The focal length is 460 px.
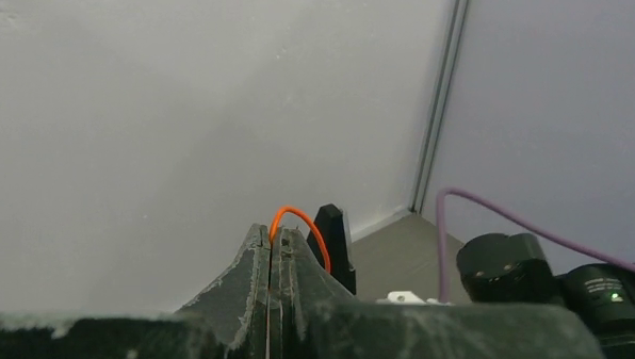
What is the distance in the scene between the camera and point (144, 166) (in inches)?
27.19

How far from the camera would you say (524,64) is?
3.082 feet

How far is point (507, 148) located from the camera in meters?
1.017

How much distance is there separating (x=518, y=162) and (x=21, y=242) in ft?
3.063

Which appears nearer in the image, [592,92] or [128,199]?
[128,199]

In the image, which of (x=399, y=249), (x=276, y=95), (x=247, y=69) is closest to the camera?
(x=247, y=69)

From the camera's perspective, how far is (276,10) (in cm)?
72.8

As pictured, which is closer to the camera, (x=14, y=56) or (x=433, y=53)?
(x=14, y=56)

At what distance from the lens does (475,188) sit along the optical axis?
110.1cm

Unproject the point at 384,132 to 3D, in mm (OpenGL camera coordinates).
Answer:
(146, 105, -1039)

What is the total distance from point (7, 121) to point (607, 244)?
1.028 meters

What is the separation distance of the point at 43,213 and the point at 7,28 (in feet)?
0.828

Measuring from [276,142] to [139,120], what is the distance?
266 mm

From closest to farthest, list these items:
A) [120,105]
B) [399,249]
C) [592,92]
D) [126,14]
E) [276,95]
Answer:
[126,14]
[120,105]
[276,95]
[592,92]
[399,249]

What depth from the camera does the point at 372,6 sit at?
0.858 m

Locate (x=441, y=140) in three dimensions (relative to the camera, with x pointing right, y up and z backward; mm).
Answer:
(299, 96, -1141)

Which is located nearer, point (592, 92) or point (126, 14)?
point (126, 14)

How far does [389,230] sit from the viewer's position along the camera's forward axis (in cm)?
114.5

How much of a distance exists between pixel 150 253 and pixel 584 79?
2.731 ft

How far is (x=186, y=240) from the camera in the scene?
2.637ft

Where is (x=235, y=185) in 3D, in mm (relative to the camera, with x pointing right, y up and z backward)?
(-148, -11, -825)

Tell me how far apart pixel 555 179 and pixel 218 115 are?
682mm

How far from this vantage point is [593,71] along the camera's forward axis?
849 mm
